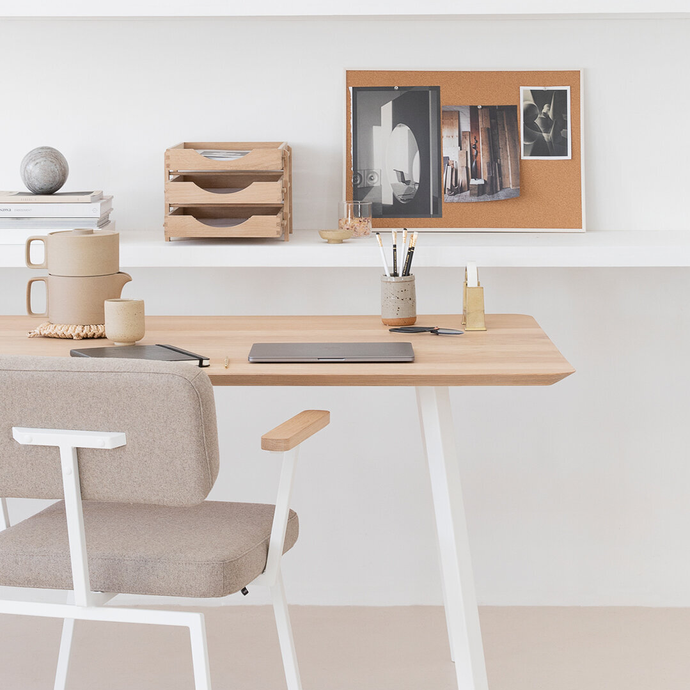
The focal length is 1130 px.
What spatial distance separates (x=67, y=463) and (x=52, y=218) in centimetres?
108

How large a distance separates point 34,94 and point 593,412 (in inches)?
65.1

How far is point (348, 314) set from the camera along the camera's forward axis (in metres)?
2.89

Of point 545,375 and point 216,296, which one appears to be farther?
point 216,296

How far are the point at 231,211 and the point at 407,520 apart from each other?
3.16 ft

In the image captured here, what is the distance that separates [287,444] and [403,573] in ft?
4.39

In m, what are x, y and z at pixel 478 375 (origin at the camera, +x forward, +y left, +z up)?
(1.99, -0.23, -0.05)

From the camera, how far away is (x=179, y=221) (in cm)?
258

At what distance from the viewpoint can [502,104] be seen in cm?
283

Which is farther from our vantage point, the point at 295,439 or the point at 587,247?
the point at 587,247

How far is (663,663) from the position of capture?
106 inches

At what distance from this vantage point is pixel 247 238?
8.67ft

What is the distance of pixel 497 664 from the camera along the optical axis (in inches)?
105

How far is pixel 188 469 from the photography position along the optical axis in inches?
65.4

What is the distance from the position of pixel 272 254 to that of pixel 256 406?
0.55 meters

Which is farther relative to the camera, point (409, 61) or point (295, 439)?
point (409, 61)

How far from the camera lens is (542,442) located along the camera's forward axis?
9.82 feet

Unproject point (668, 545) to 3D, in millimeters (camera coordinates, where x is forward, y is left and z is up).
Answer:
(3010, -841, -520)

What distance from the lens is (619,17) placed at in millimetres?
2757

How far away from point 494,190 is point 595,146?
28cm

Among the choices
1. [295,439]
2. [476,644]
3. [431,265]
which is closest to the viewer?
[295,439]

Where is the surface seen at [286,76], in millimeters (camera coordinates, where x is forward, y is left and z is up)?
(2837, 147, 678)

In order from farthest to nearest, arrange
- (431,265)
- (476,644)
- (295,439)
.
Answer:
(431,265) → (476,644) → (295,439)
